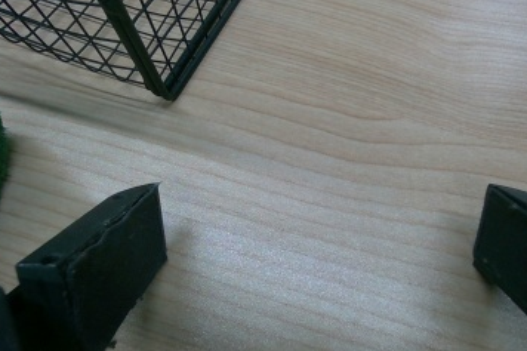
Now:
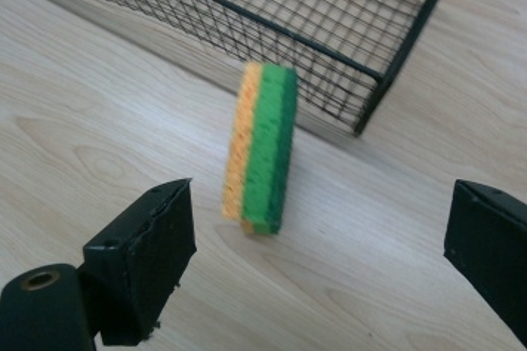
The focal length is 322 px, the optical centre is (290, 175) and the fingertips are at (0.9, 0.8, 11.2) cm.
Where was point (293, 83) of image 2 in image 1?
out of view
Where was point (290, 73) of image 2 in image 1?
out of view
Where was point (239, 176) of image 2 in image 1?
out of view
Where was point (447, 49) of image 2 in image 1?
out of view
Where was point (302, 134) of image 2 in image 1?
[54, 119]
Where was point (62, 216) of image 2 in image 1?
out of view
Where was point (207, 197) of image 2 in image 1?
out of view
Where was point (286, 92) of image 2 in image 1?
out of view
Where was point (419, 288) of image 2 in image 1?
out of view
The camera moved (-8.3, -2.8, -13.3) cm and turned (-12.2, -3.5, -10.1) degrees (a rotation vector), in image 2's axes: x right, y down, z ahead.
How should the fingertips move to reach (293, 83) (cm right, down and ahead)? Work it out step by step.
Same point in image 1: out of view, so can't triangulate
Estimated depth ≈ 15.4 cm
Right of the camera = (x - centre x) · depth / focal length = (293 - 290) · 15.4 / 322 = 0.1 cm
Down from the camera = (y - centre y) · depth / focal length = (83 - 175) · 15.4 / 322 = -4.4 cm
From the fingertips = (right, down, depth) - fingertips = (0.1, -4.4, 15.4) - (0.9, 0.8, 11.2) = (-0.8, -5.2, 4.2) cm
Between the fingers? no
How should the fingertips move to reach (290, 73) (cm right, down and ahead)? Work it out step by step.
Same point in image 1: out of view, so can't triangulate
Estimated depth ≈ 15.4 cm
Right of the camera = (x - centre x) · depth / focal length = (290 - 290) · 15.4 / 322 = 0.0 cm
Down from the camera = (y - centre y) · depth / focal length = (73 - 175) · 15.4 / 322 = -4.9 cm
From the fingertips = (right, down, depth) - fingertips = (0.0, -4.9, 15.4) - (0.9, 0.8, 11.2) = (-0.9, -5.7, 4.2) cm
Between the fingers? no
